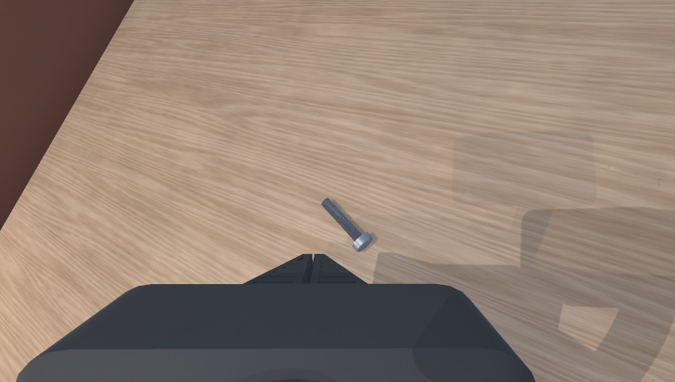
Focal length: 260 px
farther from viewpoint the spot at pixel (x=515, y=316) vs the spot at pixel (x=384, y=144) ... spot at pixel (x=384, y=144)
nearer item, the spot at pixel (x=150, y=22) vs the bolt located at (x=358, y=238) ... bolt located at (x=358, y=238)
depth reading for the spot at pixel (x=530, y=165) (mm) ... 175
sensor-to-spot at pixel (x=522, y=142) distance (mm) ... 180
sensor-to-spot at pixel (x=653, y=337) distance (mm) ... 136
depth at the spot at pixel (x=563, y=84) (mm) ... 182
